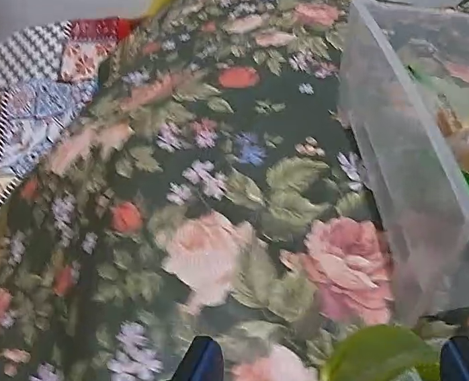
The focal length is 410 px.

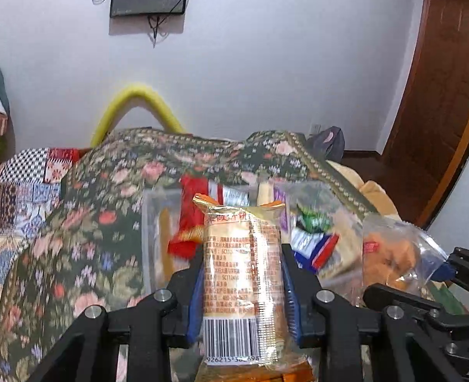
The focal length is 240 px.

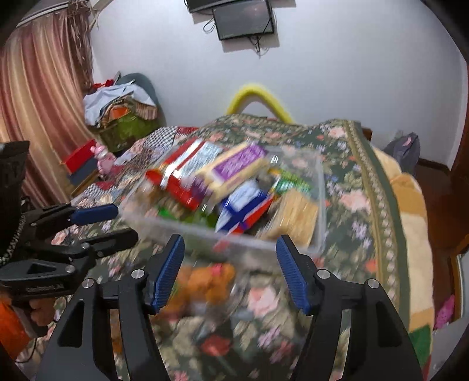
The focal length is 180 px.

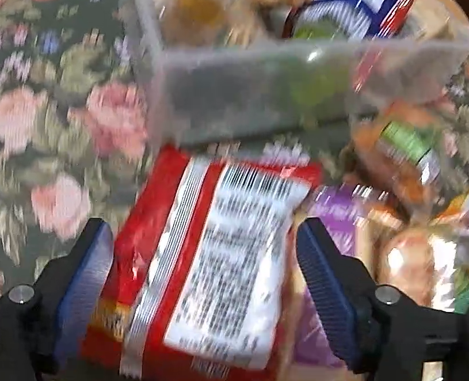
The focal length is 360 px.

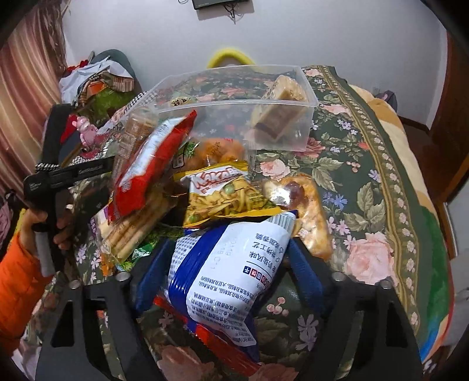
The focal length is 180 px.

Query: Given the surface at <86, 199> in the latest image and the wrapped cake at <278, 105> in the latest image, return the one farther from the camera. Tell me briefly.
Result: the surface at <86, 199> in the latest image
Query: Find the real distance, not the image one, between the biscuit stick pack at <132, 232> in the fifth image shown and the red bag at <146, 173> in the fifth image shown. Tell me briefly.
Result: About 53 millimetres apart.
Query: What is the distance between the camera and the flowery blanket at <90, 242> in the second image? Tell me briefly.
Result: Estimated at 281 millimetres.
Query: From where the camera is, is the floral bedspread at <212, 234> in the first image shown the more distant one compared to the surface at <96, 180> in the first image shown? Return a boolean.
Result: False
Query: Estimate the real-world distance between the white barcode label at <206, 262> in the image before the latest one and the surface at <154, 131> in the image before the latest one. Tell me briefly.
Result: Just about 82 millimetres.
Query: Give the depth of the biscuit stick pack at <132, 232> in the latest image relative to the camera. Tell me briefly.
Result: 137 millimetres.
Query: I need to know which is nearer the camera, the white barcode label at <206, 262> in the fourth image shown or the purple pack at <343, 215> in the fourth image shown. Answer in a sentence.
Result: It's the white barcode label.
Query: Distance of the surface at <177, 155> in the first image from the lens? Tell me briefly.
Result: Depth: 242 millimetres.
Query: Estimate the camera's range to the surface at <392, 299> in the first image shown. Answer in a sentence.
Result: The depth is 171 millimetres.
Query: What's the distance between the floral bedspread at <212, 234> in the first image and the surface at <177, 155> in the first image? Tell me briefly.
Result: About 63 millimetres.
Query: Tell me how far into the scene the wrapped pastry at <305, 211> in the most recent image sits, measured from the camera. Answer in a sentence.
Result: The camera is 131 millimetres from the wrapped pastry at <305, 211> in the most recent image.
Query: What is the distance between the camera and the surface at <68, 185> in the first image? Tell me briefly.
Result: 281 millimetres.
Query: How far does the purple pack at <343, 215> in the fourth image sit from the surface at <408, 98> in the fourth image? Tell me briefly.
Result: Around 150 millimetres.
